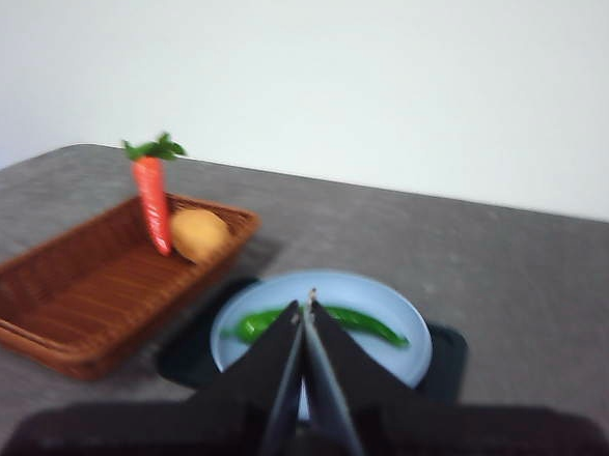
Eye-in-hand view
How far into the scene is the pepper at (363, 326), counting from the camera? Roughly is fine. 0.46 m
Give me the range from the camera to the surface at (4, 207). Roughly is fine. 0.76 m
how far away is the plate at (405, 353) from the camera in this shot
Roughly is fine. 0.44 m
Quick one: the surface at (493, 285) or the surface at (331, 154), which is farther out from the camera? The surface at (331, 154)
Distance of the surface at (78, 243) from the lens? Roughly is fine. 0.54 m
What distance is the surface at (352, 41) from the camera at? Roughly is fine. 0.71 m
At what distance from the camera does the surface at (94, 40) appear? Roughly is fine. 0.89 m
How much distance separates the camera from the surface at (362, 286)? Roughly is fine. 0.51 m
